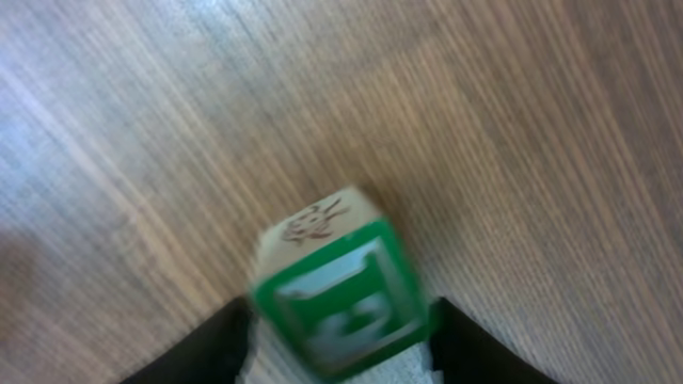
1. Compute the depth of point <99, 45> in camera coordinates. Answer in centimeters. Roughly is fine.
8
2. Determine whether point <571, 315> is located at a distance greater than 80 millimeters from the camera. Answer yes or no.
yes
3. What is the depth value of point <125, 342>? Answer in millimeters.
95
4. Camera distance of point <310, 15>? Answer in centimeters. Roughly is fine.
8
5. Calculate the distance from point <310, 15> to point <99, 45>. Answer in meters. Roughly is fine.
0.05
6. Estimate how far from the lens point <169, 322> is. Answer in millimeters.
96
